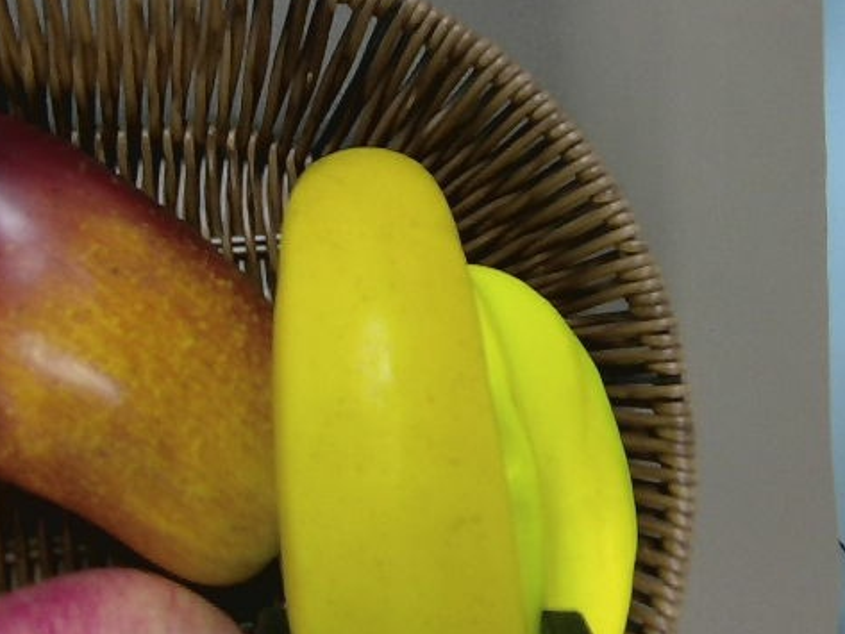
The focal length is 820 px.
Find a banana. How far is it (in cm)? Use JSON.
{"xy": [397, 518], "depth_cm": 11.7}
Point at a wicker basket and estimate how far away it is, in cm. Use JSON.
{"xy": [208, 65], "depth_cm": 20.5}
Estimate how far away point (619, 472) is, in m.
0.160
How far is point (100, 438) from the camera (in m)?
0.153
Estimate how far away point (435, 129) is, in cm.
20.8
